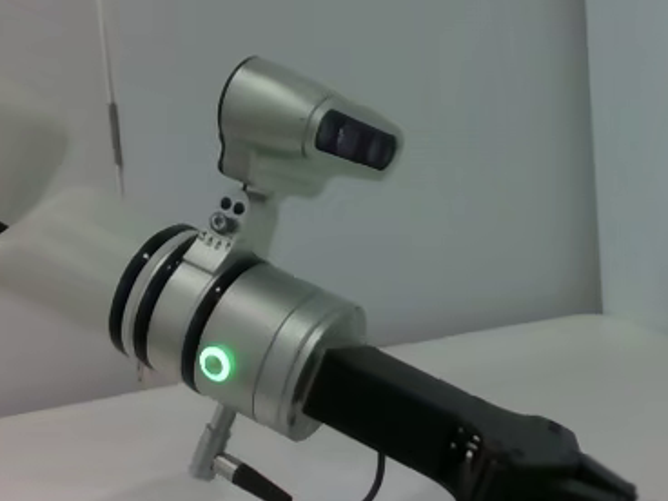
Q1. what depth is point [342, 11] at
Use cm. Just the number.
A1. 82.0

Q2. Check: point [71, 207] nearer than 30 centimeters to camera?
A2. No

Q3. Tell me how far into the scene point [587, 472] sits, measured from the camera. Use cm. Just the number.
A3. 39.3

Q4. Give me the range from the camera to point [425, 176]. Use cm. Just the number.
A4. 87.7

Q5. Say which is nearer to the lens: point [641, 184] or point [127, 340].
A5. point [127, 340]

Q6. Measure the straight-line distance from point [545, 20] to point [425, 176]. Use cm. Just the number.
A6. 16.2

